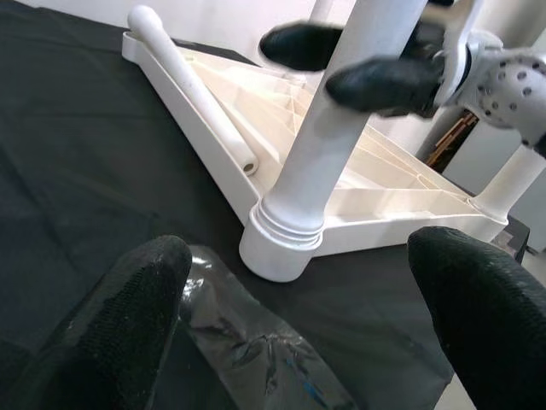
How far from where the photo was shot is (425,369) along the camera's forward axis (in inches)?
9.05

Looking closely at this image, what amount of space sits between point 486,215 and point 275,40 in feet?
1.15

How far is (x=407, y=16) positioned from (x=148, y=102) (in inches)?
12.77

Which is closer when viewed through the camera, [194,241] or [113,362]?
[113,362]

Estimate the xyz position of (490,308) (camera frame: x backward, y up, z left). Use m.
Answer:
(-0.066, -0.020, -0.042)

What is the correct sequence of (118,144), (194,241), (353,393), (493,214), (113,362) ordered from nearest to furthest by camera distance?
(113,362) < (353,393) < (194,241) < (118,144) < (493,214)

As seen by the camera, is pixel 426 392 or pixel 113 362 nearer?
pixel 113 362

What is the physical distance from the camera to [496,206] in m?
0.43

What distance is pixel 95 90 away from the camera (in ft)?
1.24

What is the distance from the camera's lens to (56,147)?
0.27m

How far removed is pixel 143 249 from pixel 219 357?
0.348 ft

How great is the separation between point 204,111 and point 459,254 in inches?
11.93

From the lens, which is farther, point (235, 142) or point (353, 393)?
point (235, 142)

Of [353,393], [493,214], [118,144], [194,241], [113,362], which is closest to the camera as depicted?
[113,362]

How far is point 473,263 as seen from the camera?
7.3cm

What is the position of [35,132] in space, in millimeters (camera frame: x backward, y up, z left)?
(-271, 57, 189)

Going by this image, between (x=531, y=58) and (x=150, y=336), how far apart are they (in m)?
0.28

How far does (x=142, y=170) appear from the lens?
28.4cm

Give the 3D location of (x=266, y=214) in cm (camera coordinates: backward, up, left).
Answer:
(-20.7, -0.6, 0.5)

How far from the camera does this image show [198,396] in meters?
0.15

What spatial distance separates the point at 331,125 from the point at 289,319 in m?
0.12

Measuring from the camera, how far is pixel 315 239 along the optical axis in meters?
0.22

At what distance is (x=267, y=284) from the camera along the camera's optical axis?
0.23m
